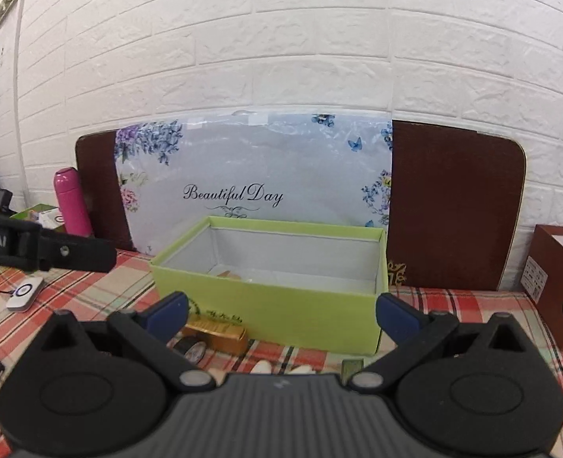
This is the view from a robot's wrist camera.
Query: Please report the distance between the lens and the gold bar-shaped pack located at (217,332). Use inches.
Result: About 12 inches.
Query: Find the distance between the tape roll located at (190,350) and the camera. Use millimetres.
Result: About 290 millimetres.
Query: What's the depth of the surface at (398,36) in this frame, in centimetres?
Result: About 31 centimetres.
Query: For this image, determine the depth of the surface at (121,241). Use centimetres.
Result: About 57 centimetres.
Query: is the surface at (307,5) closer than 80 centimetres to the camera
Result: Yes.
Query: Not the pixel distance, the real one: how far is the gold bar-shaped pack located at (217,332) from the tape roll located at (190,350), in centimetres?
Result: About 4 centimetres.
